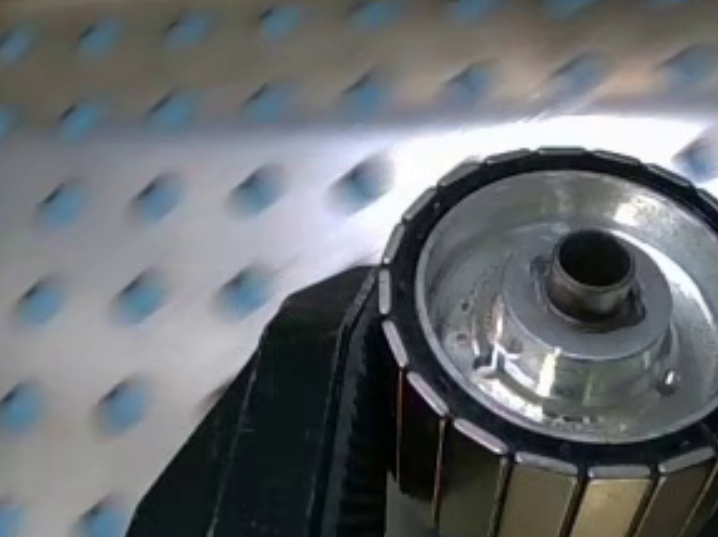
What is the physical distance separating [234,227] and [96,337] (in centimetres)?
2.2

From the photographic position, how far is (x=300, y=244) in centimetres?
12.8

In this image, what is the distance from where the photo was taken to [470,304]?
0.282 ft

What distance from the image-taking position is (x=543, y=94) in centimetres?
13.1

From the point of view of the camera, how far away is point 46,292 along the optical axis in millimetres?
131

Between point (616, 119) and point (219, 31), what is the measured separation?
59 mm

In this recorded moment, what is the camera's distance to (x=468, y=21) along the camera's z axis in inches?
5.44

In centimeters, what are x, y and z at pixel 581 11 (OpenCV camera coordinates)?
(3.1, -3.6, 13.5)

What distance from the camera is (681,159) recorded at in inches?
4.87

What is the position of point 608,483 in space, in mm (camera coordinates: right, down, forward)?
(19, 16, 75)

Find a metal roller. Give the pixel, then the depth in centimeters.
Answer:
(581, 355), 7.8 centimeters

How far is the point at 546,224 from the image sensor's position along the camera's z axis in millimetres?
90

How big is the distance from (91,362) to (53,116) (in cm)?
4.0

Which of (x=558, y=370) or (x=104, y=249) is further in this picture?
(x=104, y=249)

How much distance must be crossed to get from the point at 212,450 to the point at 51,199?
0.254 ft

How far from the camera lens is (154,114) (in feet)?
0.463

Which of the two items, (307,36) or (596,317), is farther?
(307,36)
